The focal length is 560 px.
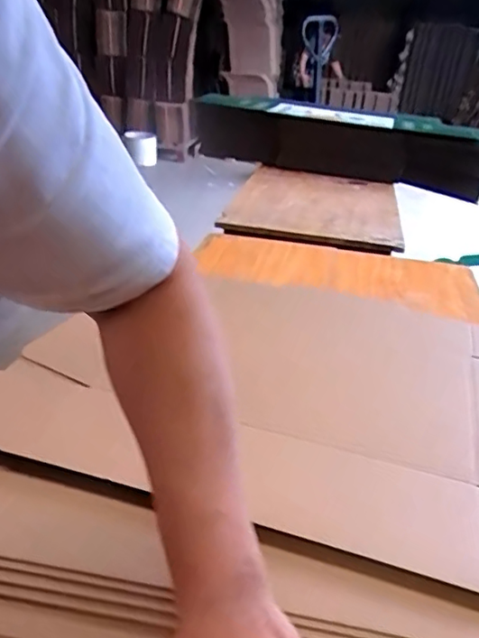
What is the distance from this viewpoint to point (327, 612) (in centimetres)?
37.7

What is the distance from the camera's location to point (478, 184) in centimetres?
184.7

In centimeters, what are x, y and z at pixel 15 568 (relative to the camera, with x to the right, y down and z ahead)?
(-16.2, 18.2, 40.5)

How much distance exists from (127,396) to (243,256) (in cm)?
87.5

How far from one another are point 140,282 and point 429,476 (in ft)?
1.13

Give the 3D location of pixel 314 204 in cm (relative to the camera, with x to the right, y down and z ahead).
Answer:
(20.7, -31.2, 153.3)

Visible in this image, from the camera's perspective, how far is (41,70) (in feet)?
0.83

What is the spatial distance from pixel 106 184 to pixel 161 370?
120 mm

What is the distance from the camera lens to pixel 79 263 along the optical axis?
29.8 cm

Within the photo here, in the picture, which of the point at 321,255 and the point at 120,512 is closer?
the point at 120,512

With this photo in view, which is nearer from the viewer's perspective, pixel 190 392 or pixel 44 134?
pixel 44 134

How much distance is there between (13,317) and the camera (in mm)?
2127

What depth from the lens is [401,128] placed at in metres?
1.88

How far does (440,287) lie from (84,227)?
93.8 centimetres

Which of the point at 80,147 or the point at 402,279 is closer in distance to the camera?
the point at 80,147

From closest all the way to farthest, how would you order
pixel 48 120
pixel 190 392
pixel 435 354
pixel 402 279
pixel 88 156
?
pixel 48 120 → pixel 88 156 → pixel 190 392 → pixel 435 354 → pixel 402 279

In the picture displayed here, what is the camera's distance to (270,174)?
172.5 centimetres

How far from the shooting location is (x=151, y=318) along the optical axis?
14.42 inches

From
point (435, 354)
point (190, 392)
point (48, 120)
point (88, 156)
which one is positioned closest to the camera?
point (48, 120)

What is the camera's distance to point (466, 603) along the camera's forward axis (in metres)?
0.39

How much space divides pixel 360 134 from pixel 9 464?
157.9 cm

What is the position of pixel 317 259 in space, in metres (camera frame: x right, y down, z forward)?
(0.171, -0.129, 1.220)

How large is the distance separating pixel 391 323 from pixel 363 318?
0.05 meters
